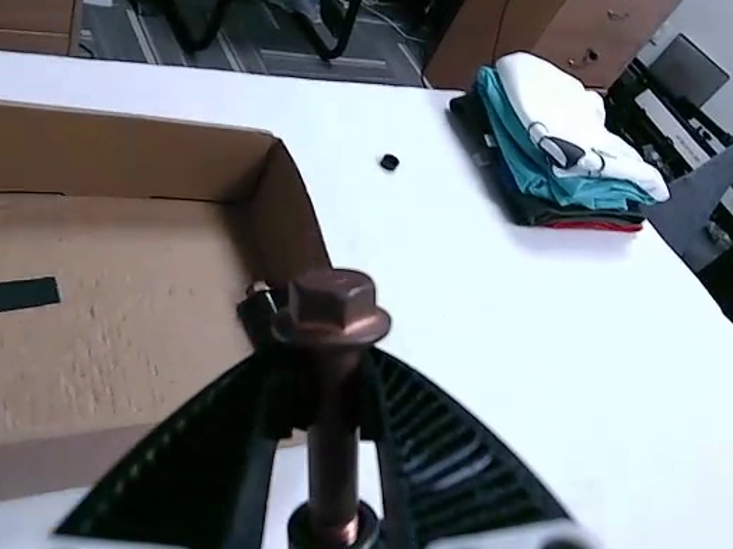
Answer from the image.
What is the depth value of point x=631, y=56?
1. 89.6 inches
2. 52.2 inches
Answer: 1. 89.6 inches
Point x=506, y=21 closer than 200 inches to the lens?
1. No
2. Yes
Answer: 2. Yes
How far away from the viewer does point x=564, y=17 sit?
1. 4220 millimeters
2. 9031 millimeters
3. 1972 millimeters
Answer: 3. 1972 millimeters
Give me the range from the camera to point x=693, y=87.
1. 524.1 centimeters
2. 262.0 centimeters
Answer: 2. 262.0 centimeters
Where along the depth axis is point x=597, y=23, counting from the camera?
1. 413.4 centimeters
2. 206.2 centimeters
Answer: 2. 206.2 centimeters
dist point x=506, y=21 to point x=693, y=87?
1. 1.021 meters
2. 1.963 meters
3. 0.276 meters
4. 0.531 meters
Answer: 1. 1.021 meters
